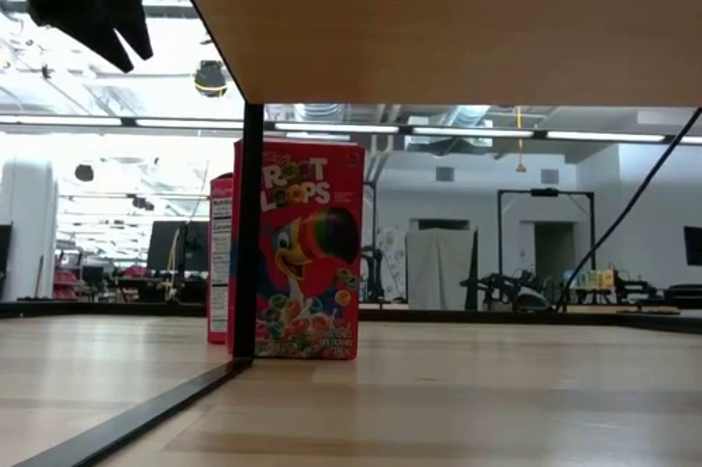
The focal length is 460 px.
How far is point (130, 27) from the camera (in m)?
0.41
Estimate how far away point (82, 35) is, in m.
0.44
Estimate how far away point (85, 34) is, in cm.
44.4
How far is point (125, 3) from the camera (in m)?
0.40
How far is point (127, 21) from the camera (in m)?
0.40
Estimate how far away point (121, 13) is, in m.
0.40
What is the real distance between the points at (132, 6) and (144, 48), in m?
0.03
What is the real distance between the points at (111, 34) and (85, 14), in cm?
2.7
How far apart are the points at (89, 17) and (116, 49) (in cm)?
3.5
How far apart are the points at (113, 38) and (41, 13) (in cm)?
6.6
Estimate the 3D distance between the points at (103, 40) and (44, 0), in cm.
5.7
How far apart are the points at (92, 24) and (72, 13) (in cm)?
1.8
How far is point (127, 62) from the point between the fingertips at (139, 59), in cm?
2.6
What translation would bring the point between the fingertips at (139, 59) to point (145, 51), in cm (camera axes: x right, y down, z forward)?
1.6, 0.3, -2.6
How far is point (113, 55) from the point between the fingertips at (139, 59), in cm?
3.2
